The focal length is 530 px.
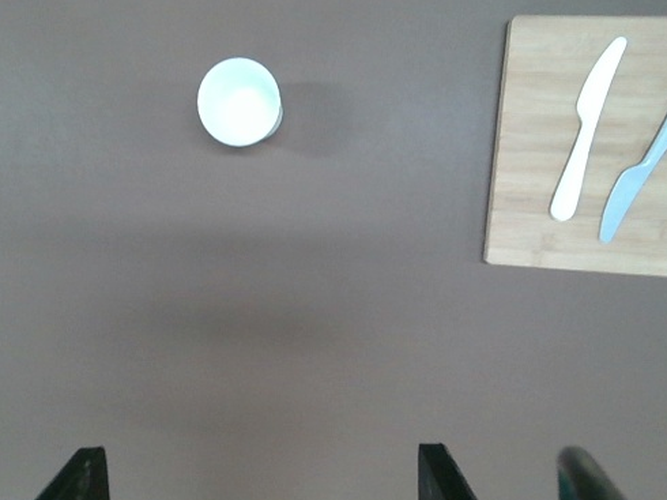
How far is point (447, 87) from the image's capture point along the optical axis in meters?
0.538

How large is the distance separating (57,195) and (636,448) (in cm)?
69.3

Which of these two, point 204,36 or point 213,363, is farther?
point 213,363

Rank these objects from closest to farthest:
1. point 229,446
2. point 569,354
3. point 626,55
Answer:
1. point 626,55
2. point 569,354
3. point 229,446

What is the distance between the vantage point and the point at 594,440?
1.895ft

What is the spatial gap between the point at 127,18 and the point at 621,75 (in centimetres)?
49.8

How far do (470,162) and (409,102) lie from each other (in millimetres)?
87

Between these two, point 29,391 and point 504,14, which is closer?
point 504,14

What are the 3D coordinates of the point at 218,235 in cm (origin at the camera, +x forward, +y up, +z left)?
(57.3, 1.6, 12.7)

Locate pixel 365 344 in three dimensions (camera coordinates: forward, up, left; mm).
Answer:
(579, -103, -34)

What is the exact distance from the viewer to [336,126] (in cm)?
55.0

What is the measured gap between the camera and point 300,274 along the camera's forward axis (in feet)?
1.881

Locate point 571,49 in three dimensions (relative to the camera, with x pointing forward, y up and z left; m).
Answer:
(0.516, 0.189, -0.224)

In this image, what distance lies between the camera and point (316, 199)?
1.841ft

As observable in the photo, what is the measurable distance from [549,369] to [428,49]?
35.5 centimetres

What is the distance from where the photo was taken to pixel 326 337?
1.906 ft

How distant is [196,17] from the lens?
0.543 meters

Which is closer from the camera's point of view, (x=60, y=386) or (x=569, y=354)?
(x=569, y=354)

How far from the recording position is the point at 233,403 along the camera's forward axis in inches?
23.59

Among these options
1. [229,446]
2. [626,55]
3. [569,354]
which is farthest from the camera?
[229,446]

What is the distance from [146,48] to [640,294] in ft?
1.881

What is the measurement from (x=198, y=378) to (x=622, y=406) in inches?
18.21

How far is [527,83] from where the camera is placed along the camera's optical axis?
52.2 centimetres
